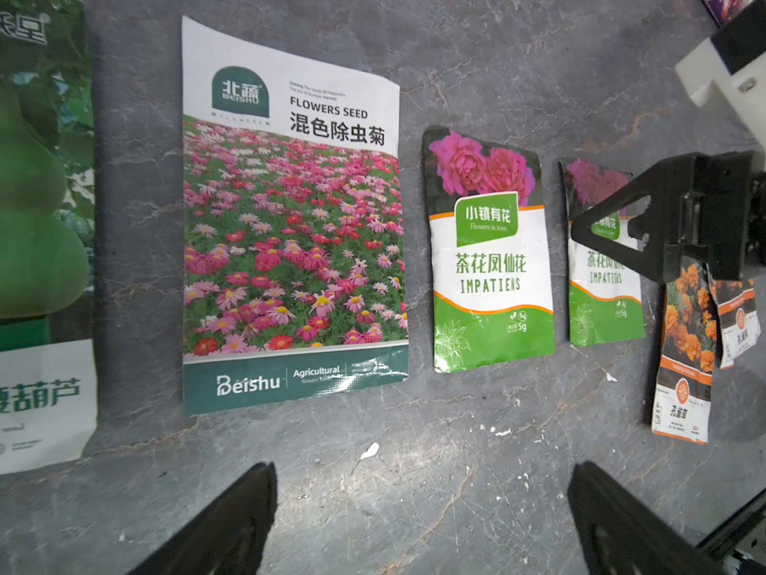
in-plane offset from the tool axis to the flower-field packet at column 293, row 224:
3 inches left / 2 inches up
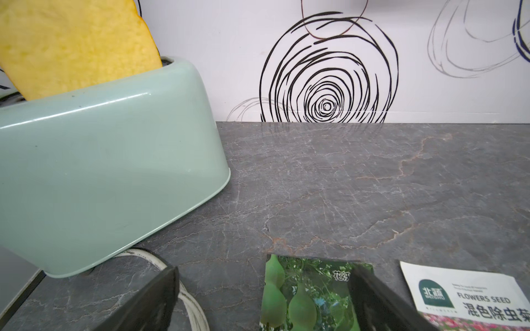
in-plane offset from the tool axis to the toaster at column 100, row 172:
6 inches left / 0 inches up
